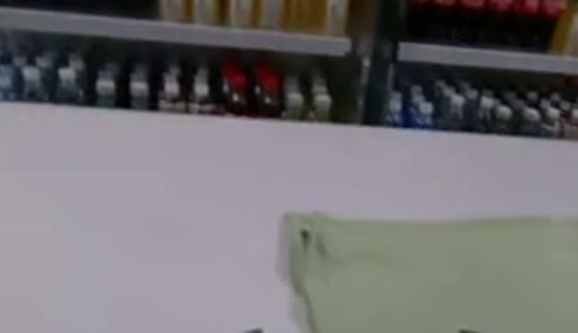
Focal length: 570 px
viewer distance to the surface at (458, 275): 0.42 metres
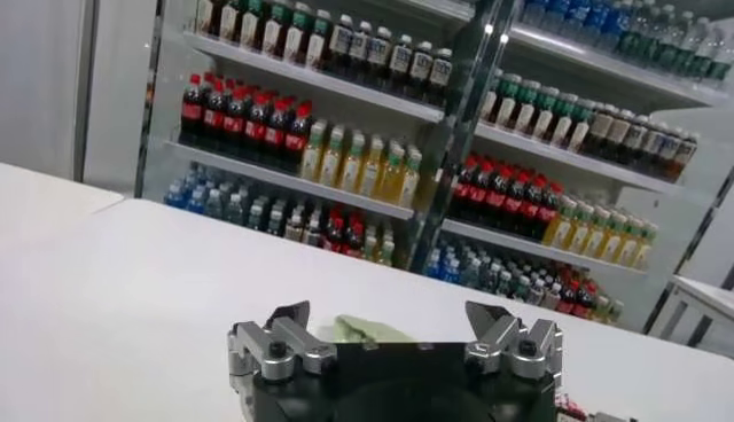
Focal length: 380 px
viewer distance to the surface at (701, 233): 1.32 metres
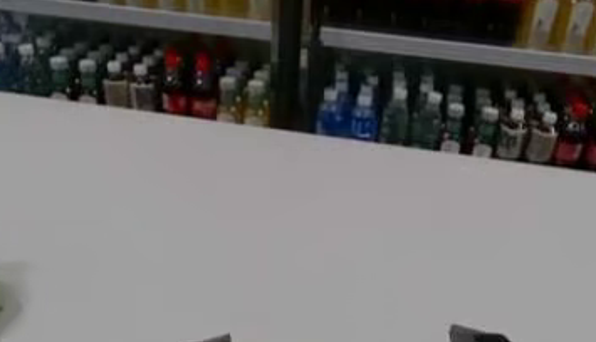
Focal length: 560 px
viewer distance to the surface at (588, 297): 0.40 metres
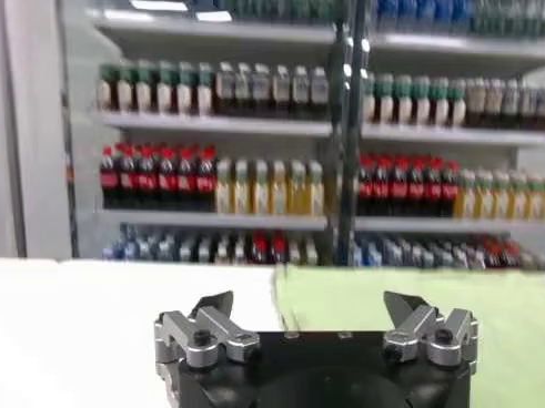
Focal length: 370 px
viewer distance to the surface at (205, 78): 0.97 metres
